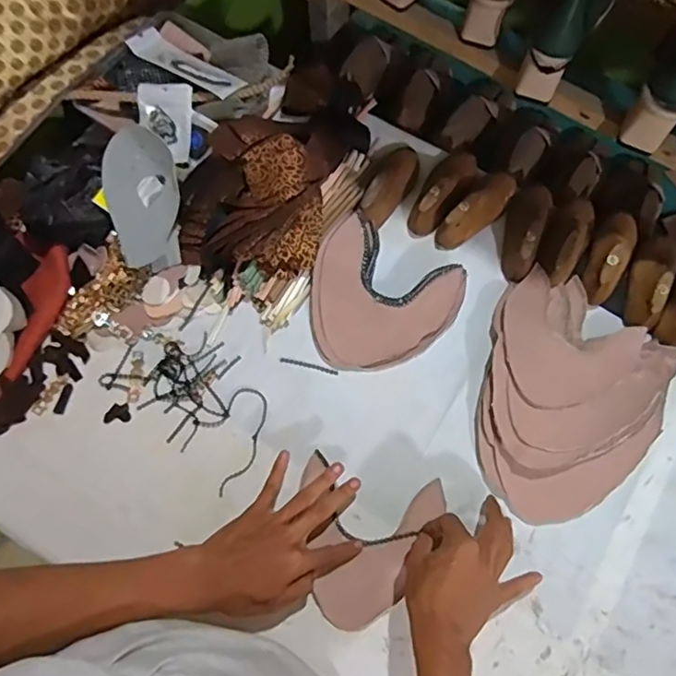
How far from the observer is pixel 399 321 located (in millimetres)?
682

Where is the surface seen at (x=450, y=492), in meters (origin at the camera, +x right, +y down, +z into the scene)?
(0.126, 0.171, 0.628)

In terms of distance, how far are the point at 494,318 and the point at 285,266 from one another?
0.26m

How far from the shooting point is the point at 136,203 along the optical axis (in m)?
0.70

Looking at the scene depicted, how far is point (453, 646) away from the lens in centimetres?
47.5

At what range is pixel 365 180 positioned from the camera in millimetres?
747

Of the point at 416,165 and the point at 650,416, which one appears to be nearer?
the point at 650,416

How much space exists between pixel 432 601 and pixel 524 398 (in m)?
0.24

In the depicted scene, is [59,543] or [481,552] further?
[59,543]

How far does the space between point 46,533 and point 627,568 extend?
62.8 centimetres

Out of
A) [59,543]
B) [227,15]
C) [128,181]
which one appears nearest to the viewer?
[59,543]

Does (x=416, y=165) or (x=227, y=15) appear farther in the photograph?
(x=227, y=15)

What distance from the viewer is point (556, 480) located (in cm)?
61.0

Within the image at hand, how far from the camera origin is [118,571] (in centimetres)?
45.9

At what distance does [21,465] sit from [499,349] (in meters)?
0.56

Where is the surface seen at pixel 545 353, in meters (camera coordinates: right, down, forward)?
(0.239, 0.018, 0.646)

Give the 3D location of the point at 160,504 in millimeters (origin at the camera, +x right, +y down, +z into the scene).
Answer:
(-194, 183, 624)

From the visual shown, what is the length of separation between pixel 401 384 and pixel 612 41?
0.78 metres

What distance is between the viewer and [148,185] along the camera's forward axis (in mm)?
704

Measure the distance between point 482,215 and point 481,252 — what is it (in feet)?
0.16

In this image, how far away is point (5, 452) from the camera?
2.122 ft

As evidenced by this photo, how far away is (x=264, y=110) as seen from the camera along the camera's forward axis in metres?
0.80

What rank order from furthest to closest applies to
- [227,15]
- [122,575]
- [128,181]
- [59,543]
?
[227,15] > [128,181] > [59,543] > [122,575]
